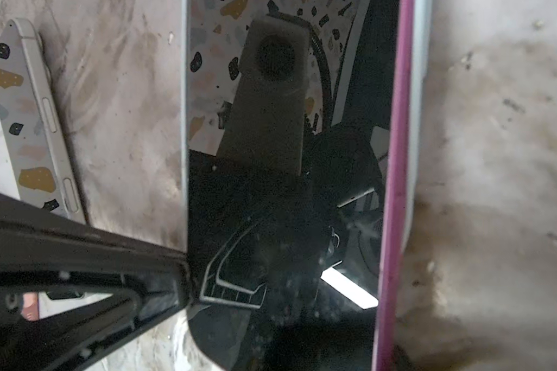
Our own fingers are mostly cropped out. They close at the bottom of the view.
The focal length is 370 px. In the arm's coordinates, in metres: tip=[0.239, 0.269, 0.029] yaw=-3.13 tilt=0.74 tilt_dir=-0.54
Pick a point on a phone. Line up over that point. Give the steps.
Phone: pixel (302, 267)
Going straight down, the gripper lands at: (318, 368)
Gap right in the image ≈ -0.007 m
Gap up in the image ≈ 0.023 m
Image right, in the arm's axes = (cos(yaw), sin(yaw)) = (cos(-3.13), sin(-3.13)) = (-1.000, -0.012)
Image up, in the arm's axes = (-sin(yaw), cos(yaw)) = (0.012, -1.000)
Move = gap right × image right + gap up × image up = -0.007 × (-1.000, -0.012) + 0.023 × (0.012, -1.000) = (0.007, -0.023) m
New position = tip + move = (0.239, 0.269) + (0.007, -0.023) = (0.246, 0.246) m
Distance to move = √(0.007² + (-0.023)²) = 0.024 m
Lined up before moving (within 0.02 m)? 0.024 ≥ 0.02, so no
